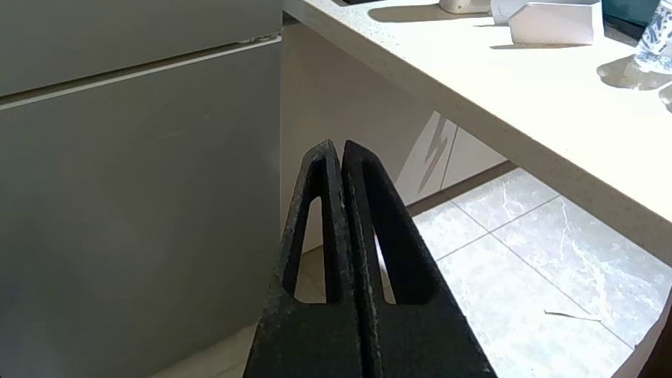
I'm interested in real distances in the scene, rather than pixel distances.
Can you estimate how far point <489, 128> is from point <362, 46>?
About 23.8 centimetres

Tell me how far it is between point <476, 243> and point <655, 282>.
About 52.7 centimetres

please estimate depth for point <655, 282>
About 153.4 centimetres

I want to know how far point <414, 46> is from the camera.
About 68.3 centimetres

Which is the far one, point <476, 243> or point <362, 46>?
Point <476, 243>

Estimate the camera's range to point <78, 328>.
About 91.2 centimetres

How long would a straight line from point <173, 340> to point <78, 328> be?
About 25.0 centimetres

